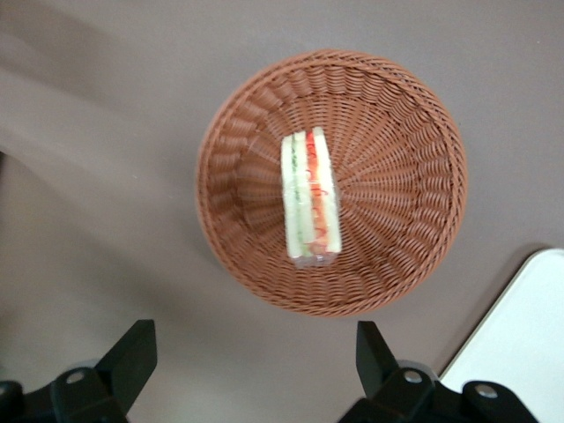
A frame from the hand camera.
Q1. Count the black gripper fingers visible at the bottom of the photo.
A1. There are two black gripper fingers.

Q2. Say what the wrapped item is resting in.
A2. The wrapped item is resting in a round woven basket.

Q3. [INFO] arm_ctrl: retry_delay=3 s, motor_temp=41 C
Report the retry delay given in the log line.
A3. The retry delay is 3 s.

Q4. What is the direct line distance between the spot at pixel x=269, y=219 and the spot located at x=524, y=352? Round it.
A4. 38 centimeters

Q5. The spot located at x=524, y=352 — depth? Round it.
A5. 45 centimeters

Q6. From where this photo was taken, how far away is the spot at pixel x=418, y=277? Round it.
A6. 38 centimeters

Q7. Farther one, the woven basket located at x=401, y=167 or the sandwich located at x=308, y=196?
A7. the woven basket

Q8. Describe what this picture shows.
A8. A reddish-brown wicker basket holding what looks like a wrapped sandwich sits on a grey surface, with black gripper parts along the bottom edge and part of a white object at the right.

